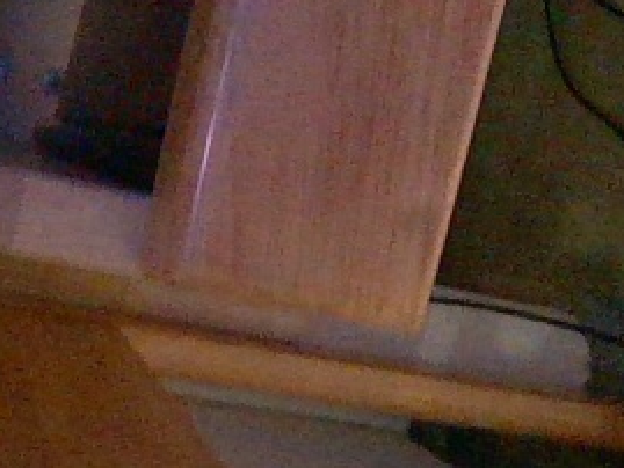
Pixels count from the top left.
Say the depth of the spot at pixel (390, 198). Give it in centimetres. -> 14.5 cm
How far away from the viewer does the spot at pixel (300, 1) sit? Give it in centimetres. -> 13.8 cm
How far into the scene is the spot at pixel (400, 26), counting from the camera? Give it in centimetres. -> 14.3 cm
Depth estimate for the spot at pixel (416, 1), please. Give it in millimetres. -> 143 mm
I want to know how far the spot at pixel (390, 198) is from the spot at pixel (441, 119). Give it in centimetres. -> 1.4 cm
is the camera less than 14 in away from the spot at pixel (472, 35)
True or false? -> true
